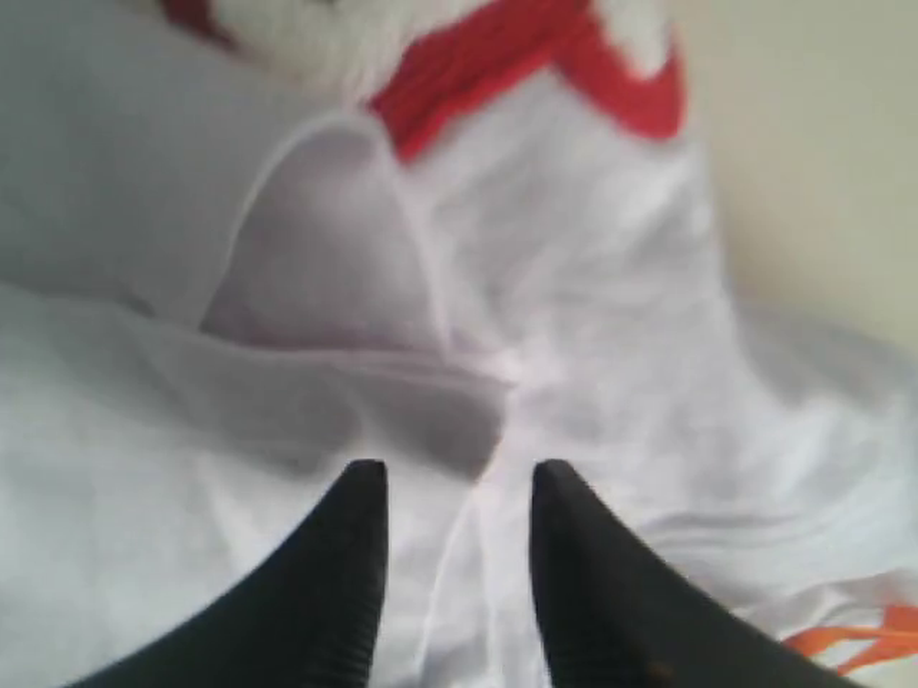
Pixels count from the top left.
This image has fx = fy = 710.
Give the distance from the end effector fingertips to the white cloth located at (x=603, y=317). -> 41 millimetres
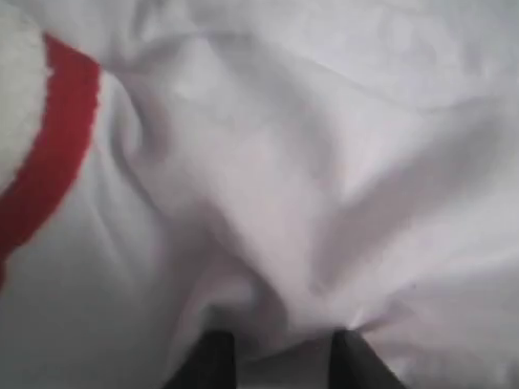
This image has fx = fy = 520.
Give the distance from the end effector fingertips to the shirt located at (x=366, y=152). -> 56 millimetres
